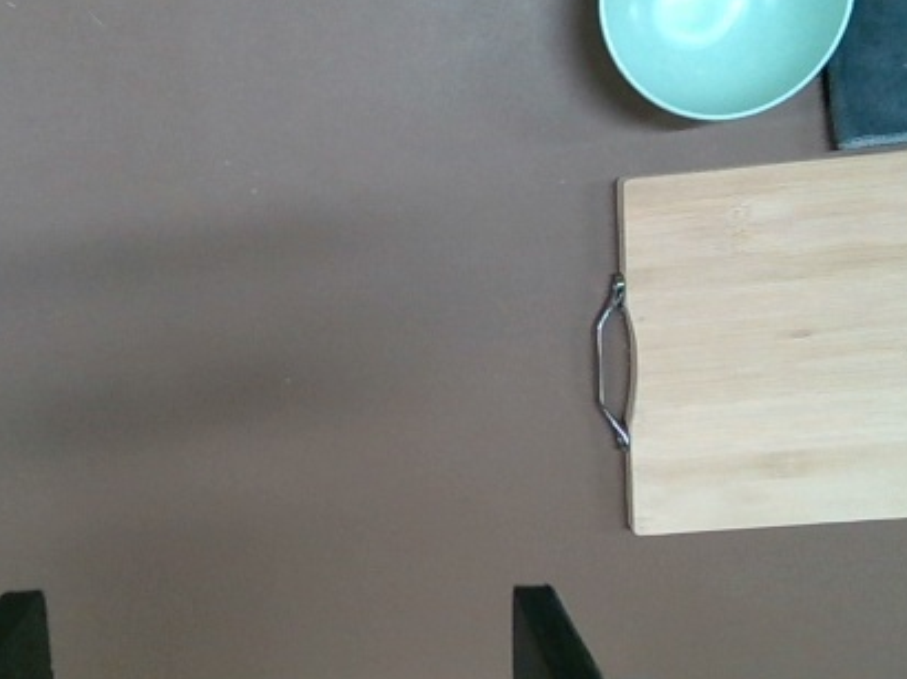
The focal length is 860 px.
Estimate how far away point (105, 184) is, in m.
0.55
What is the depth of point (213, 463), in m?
0.58
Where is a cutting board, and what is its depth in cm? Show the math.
Location: (828, 348)
Edges: (824, 161), (847, 520)
Apparent span = √((847 − 824)² + (520 − 161)²) = 360 px
Physical span ≈ 23.4 cm
Depth = focal length × physical span ÷ apparent span = 860 × 23.4 ÷ 360 = 55.9 cm
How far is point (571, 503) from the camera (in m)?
0.57
